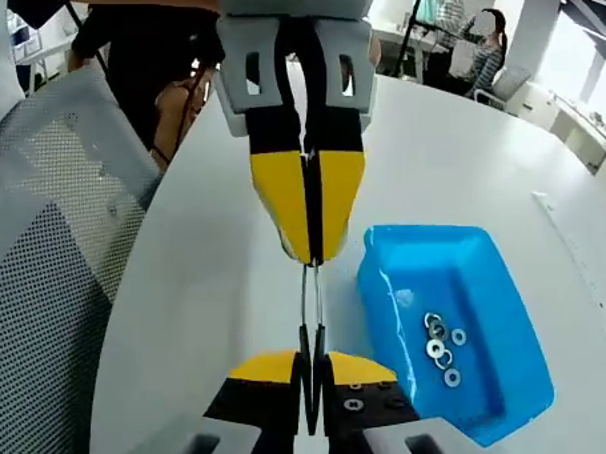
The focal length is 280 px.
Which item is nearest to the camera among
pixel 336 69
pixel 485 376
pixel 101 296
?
pixel 336 69

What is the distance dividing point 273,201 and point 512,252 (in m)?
0.313

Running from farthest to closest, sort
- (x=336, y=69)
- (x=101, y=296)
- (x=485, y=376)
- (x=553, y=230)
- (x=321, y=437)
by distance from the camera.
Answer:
1. (x=553, y=230)
2. (x=101, y=296)
3. (x=485, y=376)
4. (x=321, y=437)
5. (x=336, y=69)

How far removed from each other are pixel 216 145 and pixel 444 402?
363 mm

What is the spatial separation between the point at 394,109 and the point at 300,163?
18.48 inches

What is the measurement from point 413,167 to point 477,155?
0.180m

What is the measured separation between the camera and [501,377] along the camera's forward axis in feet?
0.529

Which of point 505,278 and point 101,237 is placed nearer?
point 505,278

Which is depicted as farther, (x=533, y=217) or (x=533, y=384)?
(x=533, y=217)

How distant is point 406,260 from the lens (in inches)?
8.85

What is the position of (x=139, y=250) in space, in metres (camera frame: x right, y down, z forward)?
(-0.146, 0.021, 0.220)

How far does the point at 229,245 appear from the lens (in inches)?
9.36

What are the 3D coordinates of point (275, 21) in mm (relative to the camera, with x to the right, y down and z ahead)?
(-16, -104, 115)

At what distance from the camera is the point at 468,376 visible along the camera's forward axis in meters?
0.172

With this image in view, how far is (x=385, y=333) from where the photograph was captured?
16.7 cm

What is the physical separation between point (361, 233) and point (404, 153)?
18.4 centimetres

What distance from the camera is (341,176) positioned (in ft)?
0.377

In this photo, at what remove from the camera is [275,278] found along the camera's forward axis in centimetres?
22.1

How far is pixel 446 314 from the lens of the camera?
8.26 inches

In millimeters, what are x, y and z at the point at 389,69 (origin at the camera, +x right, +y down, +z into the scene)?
(829, -1536, 2346)

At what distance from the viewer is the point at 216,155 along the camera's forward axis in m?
0.325

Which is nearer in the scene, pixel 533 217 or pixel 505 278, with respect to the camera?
pixel 505 278

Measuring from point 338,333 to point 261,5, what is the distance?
8.40 inches
